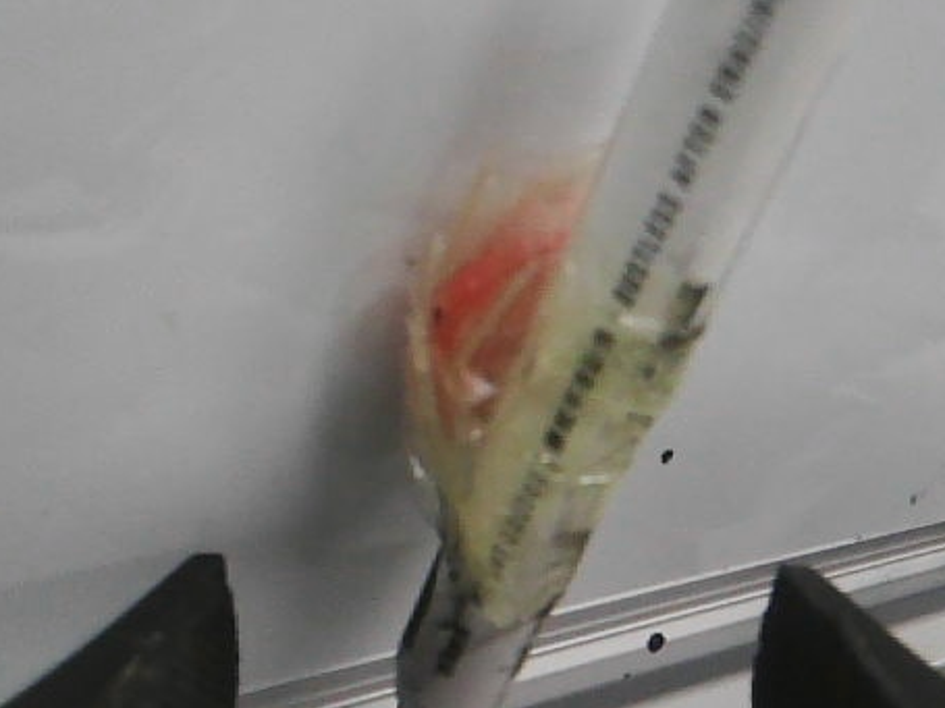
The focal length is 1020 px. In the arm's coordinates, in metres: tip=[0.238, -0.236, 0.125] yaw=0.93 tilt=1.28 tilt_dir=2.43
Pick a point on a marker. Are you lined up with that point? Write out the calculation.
Marker: pixel (561, 300)
Spot straight below the gripper: (502, 631)
Error right in the image ≈ -0.007 m (measured in the arm's xy plane; from this camera angle, the point appears right of the landing spot)
Error up in the image ≈ 0.006 m
Image right, in the arm's axes = (cos(yaw), sin(yaw)) = (cos(0.93), sin(0.93)) = (0.598, 0.802)
Image up, in the arm's axes = (-sin(yaw), cos(yaw)) = (-0.802, 0.598)
Move = error right × image right + error up × image up = -0.007 × (0.598, 0.802) + 0.006 × (-0.802, 0.598) = (-0.009, -0.002) m
New position = tip + move = (0.238, -0.236) + (-0.009, -0.002) = (0.229, -0.238) m
Distance to move = √((-0.009)² + (-0.002)²) = 0.009 m
Lined up (within 0.02 m)? 0.009 < 0.02, so yes
